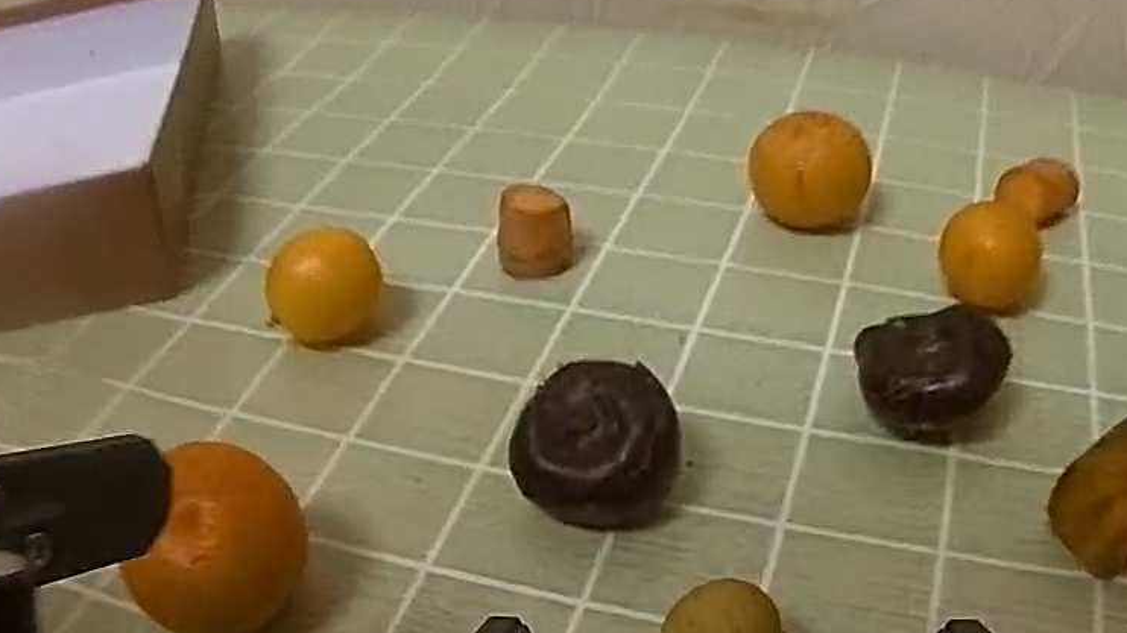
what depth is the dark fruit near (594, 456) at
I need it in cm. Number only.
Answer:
26.5
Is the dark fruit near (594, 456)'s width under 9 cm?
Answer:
Yes
